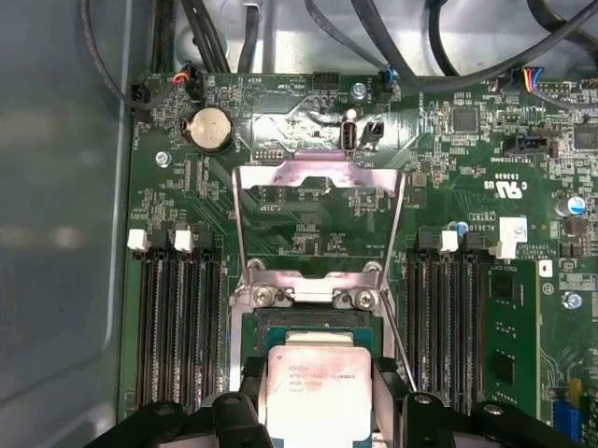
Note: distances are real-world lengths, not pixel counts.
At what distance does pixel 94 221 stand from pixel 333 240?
0.105 m

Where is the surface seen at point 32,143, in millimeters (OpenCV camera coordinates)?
(-86, -28, 119)

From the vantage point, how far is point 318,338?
0.521ft

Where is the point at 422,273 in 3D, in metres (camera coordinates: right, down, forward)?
(0.058, 0.021, 0.171)

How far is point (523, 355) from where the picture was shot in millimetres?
143

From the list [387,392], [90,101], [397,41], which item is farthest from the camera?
[397,41]

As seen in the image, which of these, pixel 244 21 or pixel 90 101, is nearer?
pixel 90 101

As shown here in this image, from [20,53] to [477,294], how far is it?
19.5 centimetres

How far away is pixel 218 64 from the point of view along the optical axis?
0.639 ft

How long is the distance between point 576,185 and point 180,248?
0.187 metres

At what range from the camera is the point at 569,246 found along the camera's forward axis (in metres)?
0.172

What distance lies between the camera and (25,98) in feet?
0.380

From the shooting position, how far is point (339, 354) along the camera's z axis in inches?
6.07

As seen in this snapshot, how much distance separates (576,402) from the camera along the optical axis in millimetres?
160

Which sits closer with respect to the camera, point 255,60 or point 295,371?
point 295,371

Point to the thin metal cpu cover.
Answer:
(281,176)

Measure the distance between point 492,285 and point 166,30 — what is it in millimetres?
208

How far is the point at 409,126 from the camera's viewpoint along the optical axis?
0.179 meters
